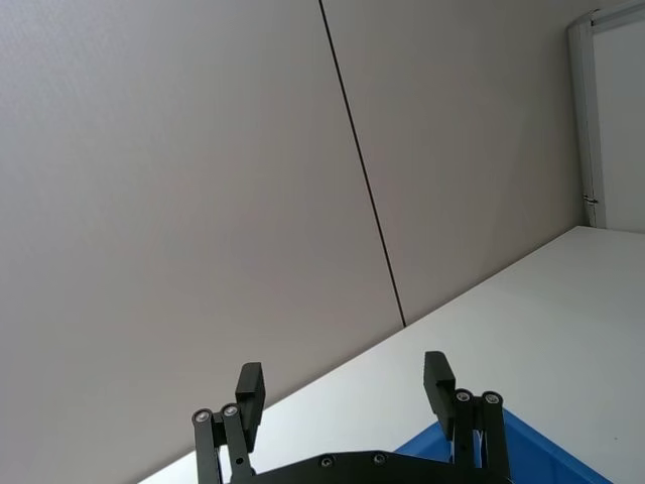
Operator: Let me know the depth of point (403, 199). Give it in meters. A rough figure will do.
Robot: 0.58 meters
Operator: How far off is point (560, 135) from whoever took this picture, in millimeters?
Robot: 696 millimeters
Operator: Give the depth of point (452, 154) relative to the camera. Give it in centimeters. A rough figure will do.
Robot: 60 centimeters
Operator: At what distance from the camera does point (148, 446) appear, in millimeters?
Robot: 469 millimeters
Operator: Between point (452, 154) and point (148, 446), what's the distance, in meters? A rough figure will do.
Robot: 0.56 meters
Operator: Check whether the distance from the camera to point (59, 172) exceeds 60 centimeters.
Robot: no
